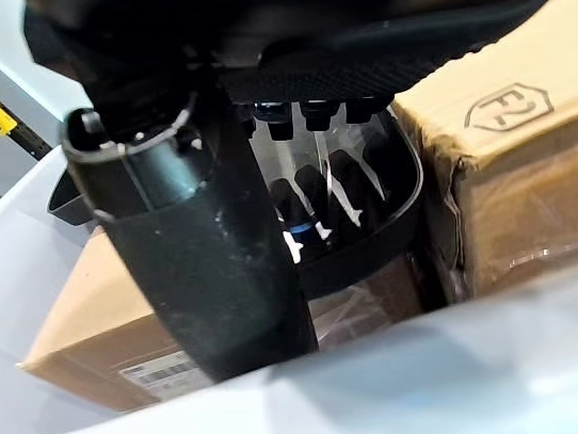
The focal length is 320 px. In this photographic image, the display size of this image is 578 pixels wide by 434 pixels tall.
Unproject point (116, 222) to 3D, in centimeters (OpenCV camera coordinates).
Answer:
(-2.9, 0.1, 5.3)

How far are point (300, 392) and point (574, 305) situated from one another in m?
0.071

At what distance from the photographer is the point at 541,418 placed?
67 mm

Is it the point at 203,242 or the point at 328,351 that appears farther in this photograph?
the point at 328,351

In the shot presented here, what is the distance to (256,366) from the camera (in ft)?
0.267

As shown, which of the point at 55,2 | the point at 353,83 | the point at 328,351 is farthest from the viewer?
the point at 328,351

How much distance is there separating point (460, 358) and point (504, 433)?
0.016m

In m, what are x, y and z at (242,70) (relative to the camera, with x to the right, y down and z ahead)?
(-0.008, -0.025, 0.055)

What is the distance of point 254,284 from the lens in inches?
2.56

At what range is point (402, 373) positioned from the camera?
0.073 metres

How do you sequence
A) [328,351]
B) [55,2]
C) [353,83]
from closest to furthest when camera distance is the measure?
1. [55,2]
2. [353,83]
3. [328,351]

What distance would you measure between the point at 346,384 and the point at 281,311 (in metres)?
0.024

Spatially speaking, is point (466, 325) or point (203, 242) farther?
point (466, 325)

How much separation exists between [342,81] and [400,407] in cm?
7.0

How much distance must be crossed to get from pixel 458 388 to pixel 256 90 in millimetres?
76

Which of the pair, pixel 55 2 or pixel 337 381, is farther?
pixel 337 381

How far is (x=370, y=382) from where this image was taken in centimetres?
7.5

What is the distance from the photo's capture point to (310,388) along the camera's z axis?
79 mm

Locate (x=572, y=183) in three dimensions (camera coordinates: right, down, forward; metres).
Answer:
(0.102, -0.012, 0.116)

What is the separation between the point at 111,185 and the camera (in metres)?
0.049

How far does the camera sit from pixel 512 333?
0.079 m

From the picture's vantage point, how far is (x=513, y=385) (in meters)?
0.072

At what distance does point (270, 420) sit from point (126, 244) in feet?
0.191
